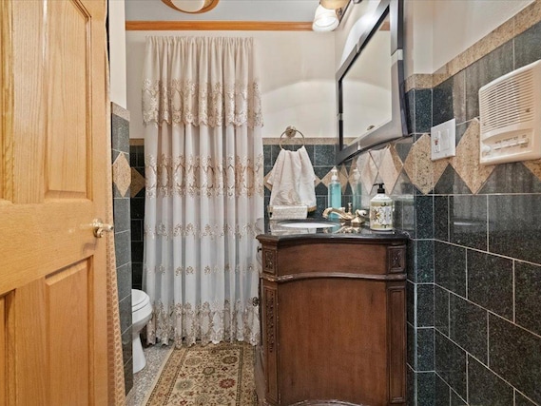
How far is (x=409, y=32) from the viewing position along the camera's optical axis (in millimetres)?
1226

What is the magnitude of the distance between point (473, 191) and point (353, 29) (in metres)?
1.36

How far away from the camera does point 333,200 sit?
7.04 ft

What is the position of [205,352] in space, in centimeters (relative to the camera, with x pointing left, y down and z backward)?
(45, 103, -206)

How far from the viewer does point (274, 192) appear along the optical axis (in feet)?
7.00

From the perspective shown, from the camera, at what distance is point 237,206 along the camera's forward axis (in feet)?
7.25

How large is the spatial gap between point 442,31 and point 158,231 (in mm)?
2008

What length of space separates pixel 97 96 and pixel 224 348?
1.79 metres

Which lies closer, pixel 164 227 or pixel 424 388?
pixel 424 388

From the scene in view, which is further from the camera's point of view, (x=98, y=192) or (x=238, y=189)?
(x=238, y=189)

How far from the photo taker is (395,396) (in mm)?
1209

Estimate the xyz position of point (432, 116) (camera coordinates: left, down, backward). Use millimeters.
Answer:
(-633, -339, -1184)

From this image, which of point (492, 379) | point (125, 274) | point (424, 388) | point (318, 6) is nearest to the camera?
point (492, 379)

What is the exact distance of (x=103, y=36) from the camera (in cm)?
107

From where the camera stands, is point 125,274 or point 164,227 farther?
point 164,227

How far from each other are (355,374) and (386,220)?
25.8 inches

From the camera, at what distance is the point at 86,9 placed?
37.5 inches

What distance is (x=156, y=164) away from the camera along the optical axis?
2.16m

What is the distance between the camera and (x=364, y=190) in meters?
1.78

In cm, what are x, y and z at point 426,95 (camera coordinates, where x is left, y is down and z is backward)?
(-62, -43, -120)

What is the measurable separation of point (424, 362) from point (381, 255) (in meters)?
0.44

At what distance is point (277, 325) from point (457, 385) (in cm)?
66

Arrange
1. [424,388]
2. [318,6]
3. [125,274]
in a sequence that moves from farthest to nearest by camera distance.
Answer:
[318,6] → [125,274] → [424,388]
